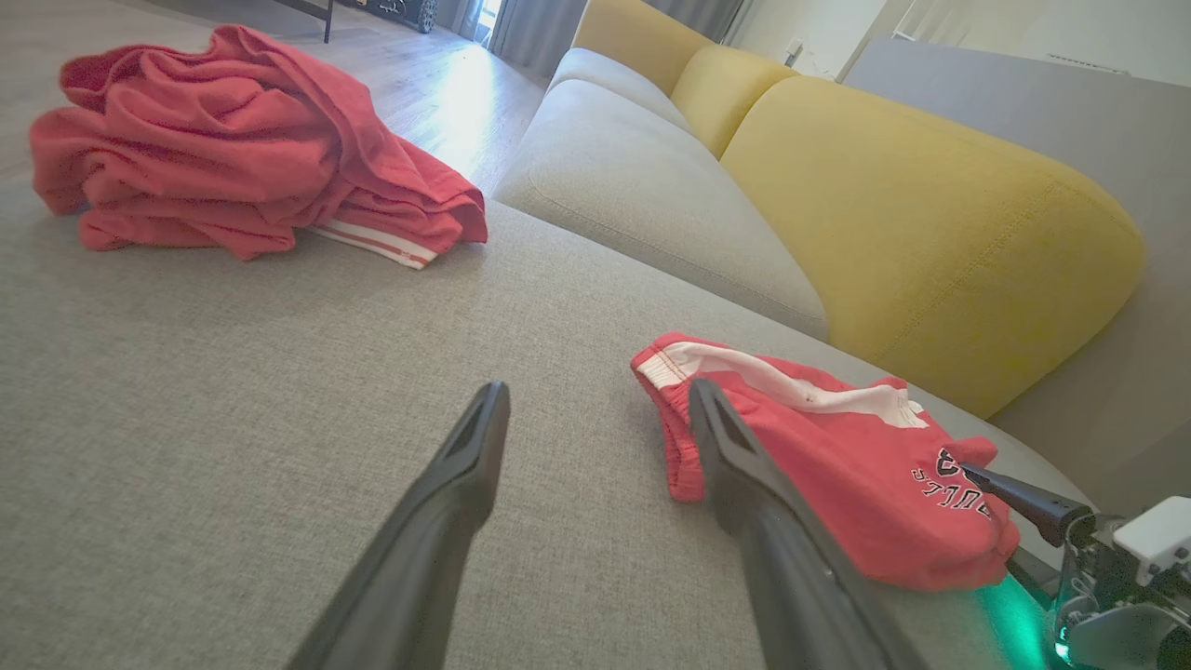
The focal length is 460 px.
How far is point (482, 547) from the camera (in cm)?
17.4
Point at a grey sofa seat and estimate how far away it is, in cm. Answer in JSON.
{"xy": [237, 394], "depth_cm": 17.7}
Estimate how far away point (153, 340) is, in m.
0.178
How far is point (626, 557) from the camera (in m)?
0.195
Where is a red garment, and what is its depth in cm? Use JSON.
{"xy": [220, 147], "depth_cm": 18.2}
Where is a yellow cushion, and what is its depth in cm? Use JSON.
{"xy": [965, 247], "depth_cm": 61.4}
